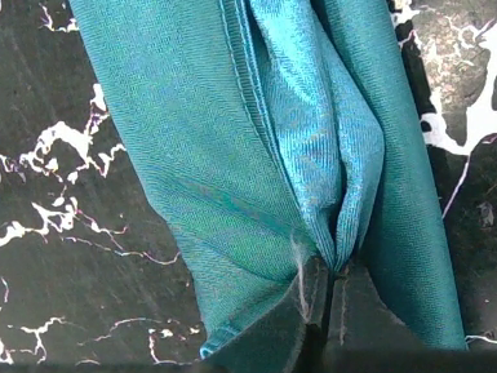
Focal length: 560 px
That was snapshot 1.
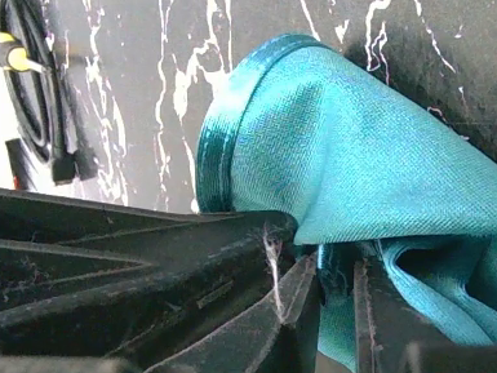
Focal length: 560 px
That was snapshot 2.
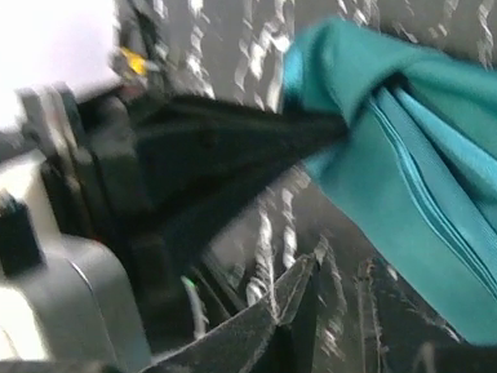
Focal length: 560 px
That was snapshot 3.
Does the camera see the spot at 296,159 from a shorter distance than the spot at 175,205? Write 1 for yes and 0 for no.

0

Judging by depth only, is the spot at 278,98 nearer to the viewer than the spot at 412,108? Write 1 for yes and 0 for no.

0

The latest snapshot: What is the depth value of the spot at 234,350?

8.4 centimeters

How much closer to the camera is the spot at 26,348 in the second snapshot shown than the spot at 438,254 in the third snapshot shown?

9.1 centimeters

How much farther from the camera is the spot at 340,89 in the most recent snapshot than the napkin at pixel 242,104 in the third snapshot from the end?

10.2 centimeters

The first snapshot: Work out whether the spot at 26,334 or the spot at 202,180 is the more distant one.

the spot at 26,334

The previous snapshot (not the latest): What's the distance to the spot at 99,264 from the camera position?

13.0 centimeters

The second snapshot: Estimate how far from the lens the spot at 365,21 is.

13.5 centimeters

